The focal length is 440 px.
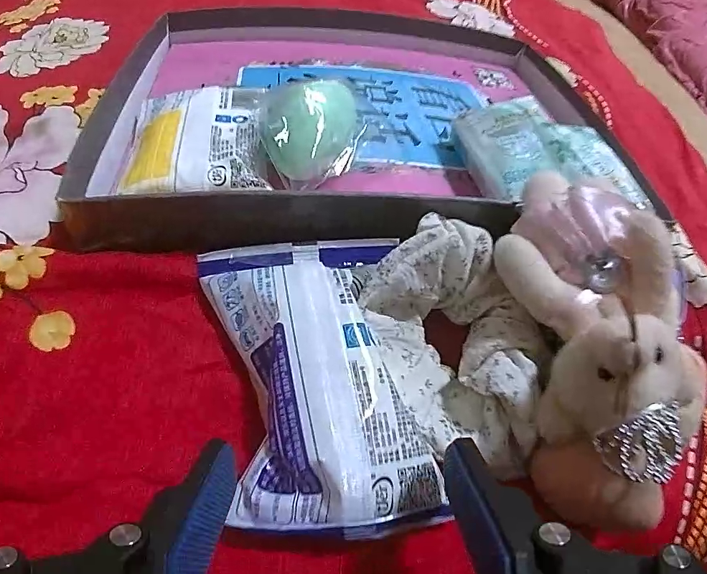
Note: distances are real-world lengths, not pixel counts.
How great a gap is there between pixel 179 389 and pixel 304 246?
0.071 metres

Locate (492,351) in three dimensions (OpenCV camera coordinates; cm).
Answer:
(5.0, 2.2, 15.0)

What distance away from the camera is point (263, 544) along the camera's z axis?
117 mm

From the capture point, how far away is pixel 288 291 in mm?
141

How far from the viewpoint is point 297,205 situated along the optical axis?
0.521ft

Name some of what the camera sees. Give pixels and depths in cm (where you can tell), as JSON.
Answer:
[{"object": "scrunchie", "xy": [464, 333]}, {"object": "packet", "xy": [327, 392], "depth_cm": 12.3}]

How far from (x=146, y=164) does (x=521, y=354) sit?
0.170 metres

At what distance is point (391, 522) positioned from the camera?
0.375 ft

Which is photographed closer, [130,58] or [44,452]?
[44,452]

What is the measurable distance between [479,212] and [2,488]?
8.16 inches

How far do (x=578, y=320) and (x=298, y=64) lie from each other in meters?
0.250

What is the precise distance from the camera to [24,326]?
132 mm

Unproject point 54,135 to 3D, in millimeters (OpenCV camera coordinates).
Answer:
(-167, -91, 197)

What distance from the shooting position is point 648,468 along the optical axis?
9.9 centimetres

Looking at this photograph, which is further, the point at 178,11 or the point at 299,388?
the point at 178,11

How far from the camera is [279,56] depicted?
11.29 inches

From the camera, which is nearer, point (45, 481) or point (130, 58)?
point (45, 481)

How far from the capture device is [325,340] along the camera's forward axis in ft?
0.430
